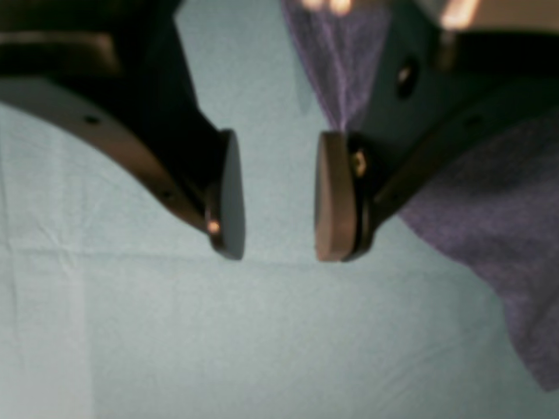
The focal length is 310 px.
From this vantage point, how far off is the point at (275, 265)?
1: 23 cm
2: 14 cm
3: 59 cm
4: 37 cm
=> 1
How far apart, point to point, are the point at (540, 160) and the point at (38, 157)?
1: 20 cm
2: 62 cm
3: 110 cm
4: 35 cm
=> 4
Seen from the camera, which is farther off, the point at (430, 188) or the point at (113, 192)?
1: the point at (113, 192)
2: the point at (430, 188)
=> 1
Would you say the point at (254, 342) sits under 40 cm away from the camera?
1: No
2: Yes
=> 2
